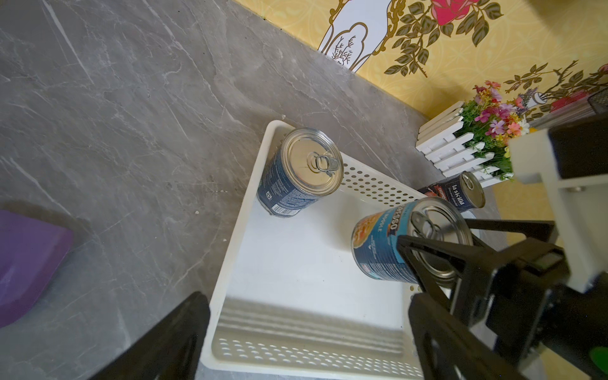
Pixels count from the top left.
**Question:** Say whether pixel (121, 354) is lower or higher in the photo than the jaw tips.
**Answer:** lower

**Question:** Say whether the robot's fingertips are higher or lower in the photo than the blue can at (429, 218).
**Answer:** lower

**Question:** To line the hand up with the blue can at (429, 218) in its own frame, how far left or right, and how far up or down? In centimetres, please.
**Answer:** right: 12.8, then down: 4.0

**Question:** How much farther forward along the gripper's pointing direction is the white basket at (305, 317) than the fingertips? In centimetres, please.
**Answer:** 12.6

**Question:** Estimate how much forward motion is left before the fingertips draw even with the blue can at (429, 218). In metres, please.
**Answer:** 0.117

